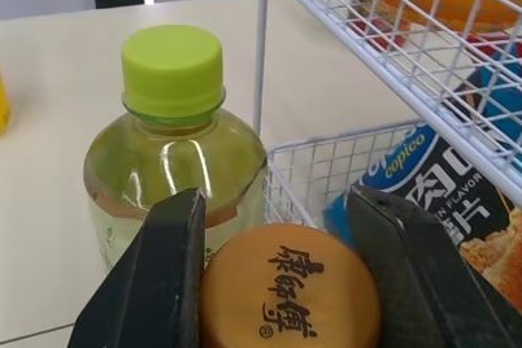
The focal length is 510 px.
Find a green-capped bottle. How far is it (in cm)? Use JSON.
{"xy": [173, 148], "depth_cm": 15.3}
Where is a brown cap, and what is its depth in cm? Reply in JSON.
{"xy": [288, 323], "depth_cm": 7.4}
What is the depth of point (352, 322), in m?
0.076
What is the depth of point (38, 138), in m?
0.373
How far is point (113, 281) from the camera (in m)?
0.070
